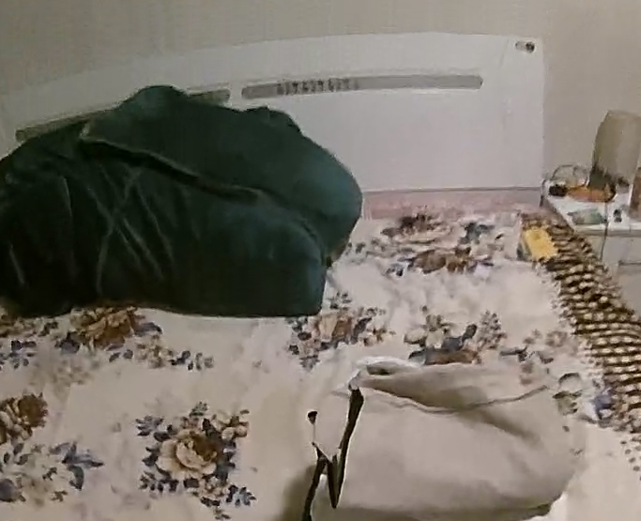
1. Can you tell if the dark green quilt at pixel (160, 213) is more than 2 meters away from the camera? Answer yes or no.
No.
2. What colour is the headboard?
The headboard is white.
3. Give me the depth of the spot at (154, 113). Answer in meters. Roughly is fine. Leave out the unit.
1.3
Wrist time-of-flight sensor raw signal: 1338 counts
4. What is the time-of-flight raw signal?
The time-of-flight raw signal is 1338 counts.
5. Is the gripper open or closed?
I can't tell, because no gripper is clearly visible in the photo.
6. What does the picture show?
A bed with a floral cover and a white headboard, with a folded dark green item and a pale beige fabric item on it, beside a cluttered white nightstand.
